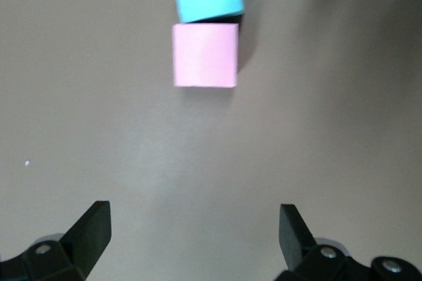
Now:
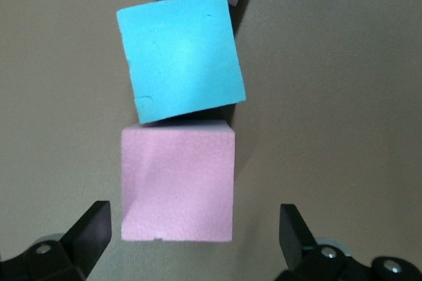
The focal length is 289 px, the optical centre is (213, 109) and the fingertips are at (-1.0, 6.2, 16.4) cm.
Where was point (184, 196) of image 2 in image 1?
[208, 61]
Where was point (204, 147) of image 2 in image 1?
[218, 34]
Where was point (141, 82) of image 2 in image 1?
out of view
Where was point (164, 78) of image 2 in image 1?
out of view
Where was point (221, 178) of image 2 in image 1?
[228, 51]
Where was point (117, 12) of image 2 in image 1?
out of view
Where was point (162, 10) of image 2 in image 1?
out of view
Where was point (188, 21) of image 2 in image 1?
out of view
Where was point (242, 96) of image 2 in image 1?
[241, 7]
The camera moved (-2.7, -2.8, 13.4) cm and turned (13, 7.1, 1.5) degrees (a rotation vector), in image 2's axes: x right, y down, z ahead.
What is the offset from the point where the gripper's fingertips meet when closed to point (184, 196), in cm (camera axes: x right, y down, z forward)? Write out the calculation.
Match in image 1: (208, 61)
Lens distortion: small
With the camera's turn undone = (208, 61) rotated by (-13, -7.1, -1.5) degrees = (172, 128)
Disparity in y = 128 - 196 = -68 px
Pixels from centre = 128 - 109 = 19 px
Depth = (focal length * move down - pixels from centre * move ahead) / disparity = (289 * (-2.8) - 19 * 13.4) / (-68) = (-809.2 - 254.6) / (-68) = -1063.8 / (-68) = 15.6 cm
Right of the camera = (x - centre x) * depth / focal length = (184 - 213) * 15.6 / 289 = -1.6 cm
Down from the camera = (y - centre y) * depth / focal length = (196 - 109) * 15.6 / 289 = 4.7 cm
From the fingertips = (right, down, depth) - fingertips = (-1.6, 4.7, 15.6) - (-1.0, 6.2, 16.4) = (-0.6, -1.5, -0.8) cm
Between the fingers? maybe
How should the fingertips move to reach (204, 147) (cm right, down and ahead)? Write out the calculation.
Match in image 1: (218, 34)
Lens distortion: small
With the camera's turn undone = (218, 34) rotated by (-13, -7.1, -1.5) degrees = (181, 101)
Disparity in y = 101 - 147 = -46 px
Pixels from centre = 101 - 109 = -8 px
Depth = (focal length * move down - pixels from centre * move ahead) / disparity = (289 * (-2.8) - (-8) * 13.4) / (-46) = (-809.2 - (-107.2)) / (-46) = -702 / (-46) = 15.3 cm
Right of the camera = (x - centre x) * depth / focal length = (204 - 213) * 15.3 / 289 = -0.5 cm
Down from the camera = (y - centre y) * depth / focal length = (147 - 109) * 15.3 / 289 = 2.0 cm
From the fingertips = (right, down, depth) - fingertips = (-0.5, 2.0, 15.3) - (-1.0, 6.2, 16.4) = (0.5, -4.2, -1.1) cm
Between the fingers? no
